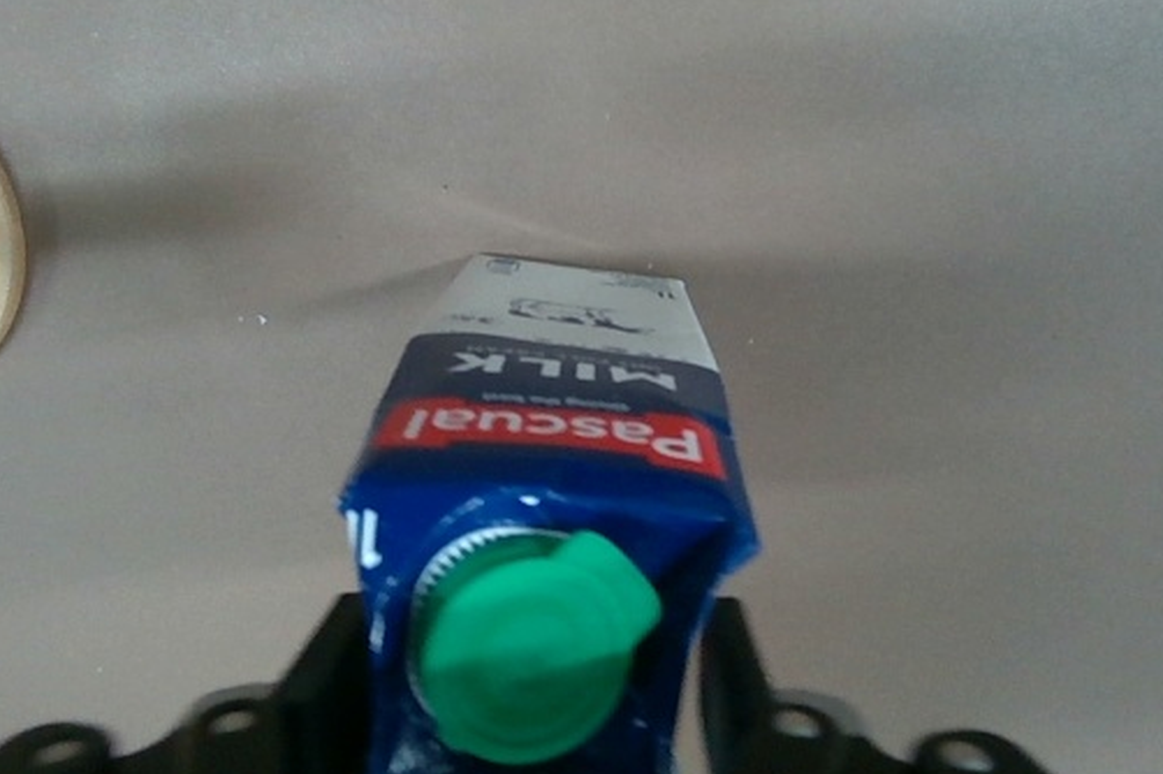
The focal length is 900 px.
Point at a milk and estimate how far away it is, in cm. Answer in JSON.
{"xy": [552, 395], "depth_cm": 16.3}
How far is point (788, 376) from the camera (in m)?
0.323
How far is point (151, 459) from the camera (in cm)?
33.1
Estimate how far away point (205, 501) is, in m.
0.336
